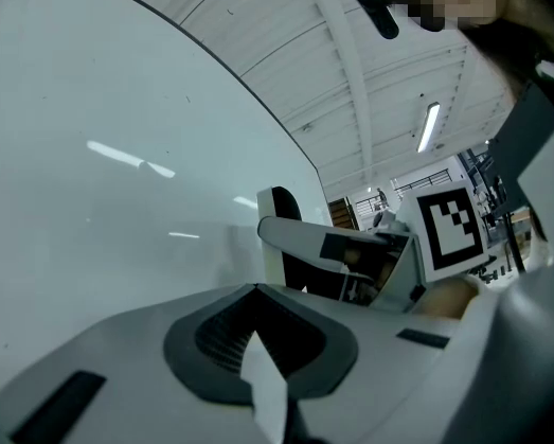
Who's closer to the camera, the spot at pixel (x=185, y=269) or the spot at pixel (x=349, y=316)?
the spot at pixel (x=349, y=316)
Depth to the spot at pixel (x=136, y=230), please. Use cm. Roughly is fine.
approximately 11 cm
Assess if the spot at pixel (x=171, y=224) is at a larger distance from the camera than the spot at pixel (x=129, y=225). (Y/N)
Y
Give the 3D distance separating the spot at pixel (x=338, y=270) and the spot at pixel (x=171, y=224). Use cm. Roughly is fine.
approximately 16 cm
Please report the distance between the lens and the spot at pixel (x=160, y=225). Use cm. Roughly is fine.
approximately 13 cm
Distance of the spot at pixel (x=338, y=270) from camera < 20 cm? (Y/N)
Y
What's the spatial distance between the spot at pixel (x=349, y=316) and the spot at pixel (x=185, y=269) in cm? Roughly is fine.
approximately 15 cm
